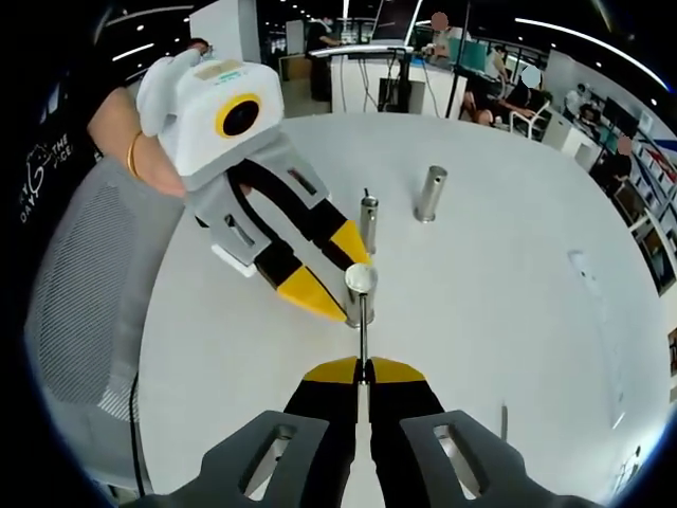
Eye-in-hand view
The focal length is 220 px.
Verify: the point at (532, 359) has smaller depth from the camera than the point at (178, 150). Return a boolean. False
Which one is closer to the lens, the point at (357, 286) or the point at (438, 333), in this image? The point at (357, 286).
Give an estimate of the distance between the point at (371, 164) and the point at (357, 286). 24.3 cm.
